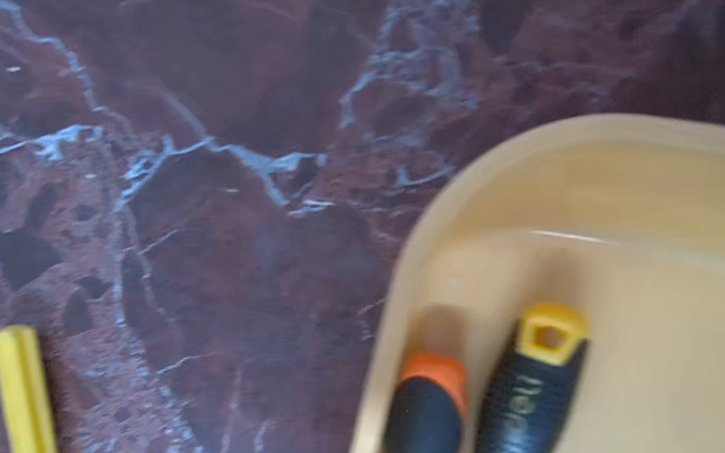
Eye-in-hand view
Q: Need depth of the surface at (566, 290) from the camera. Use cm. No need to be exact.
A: 21 centimetres
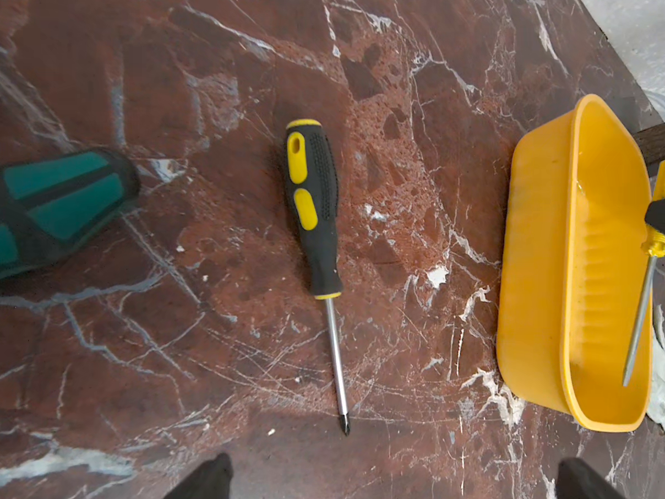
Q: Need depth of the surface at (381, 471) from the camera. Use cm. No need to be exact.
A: 21 centimetres
